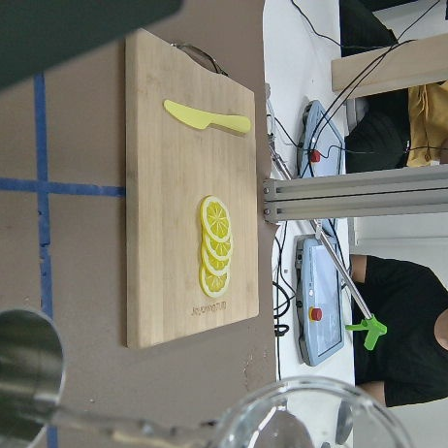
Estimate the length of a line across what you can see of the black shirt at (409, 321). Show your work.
Physical size ~ 46.5 cm
Edges: (409, 262), (409, 403)
Apparent size = 403 - 262 = 141 px
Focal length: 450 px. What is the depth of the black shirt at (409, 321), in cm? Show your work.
Distance = focal length * physical size / apparent size = 450 * 46.5 / 141 = 148.4 cm
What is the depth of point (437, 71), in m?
1.18
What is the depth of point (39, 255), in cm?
37.4
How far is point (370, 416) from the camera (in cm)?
23.9
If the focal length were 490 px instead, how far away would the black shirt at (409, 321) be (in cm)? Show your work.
Distance = focal length * physical size / apparent size = 490 * 46.5 / 141 = 161.6 cm
